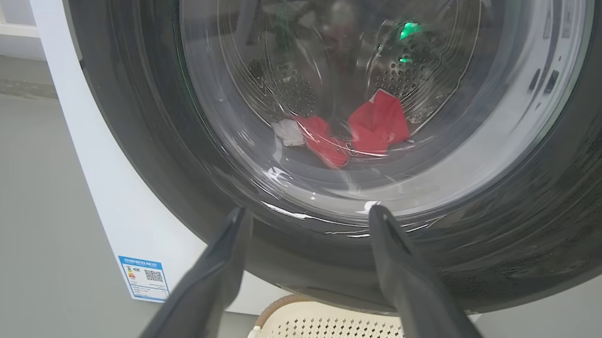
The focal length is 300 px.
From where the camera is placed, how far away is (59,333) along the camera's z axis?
18.73 inches

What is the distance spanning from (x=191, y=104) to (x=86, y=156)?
0.16m

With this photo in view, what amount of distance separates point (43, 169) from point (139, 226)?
1.967ft

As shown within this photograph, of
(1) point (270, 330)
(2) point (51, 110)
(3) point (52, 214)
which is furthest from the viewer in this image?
(2) point (51, 110)

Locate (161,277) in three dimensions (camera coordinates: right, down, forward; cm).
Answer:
(-21.9, 17.1, 47.6)

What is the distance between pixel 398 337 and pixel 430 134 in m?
0.31

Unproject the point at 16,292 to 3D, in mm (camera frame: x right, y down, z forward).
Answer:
(-506, 221, 522)

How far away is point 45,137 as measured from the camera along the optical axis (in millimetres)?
900

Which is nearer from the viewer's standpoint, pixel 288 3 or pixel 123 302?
pixel 288 3

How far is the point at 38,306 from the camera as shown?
0.51 meters

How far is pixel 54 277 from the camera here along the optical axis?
55.3cm

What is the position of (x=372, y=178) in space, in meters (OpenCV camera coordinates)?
(0.084, 0.011, 0.352)

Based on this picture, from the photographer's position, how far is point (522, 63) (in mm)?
273

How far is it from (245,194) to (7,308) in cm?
51.6

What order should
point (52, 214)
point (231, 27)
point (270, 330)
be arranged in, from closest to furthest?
1. point (231, 27)
2. point (270, 330)
3. point (52, 214)

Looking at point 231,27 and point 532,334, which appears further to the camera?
point 532,334

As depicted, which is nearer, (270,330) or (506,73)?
(506,73)

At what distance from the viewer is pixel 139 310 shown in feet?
1.71

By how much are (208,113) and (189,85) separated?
3.4 centimetres

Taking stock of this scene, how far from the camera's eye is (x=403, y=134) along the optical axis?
1.206 feet

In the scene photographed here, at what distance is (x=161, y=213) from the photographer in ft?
1.30

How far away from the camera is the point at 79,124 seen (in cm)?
32.9

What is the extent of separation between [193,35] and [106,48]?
0.07m
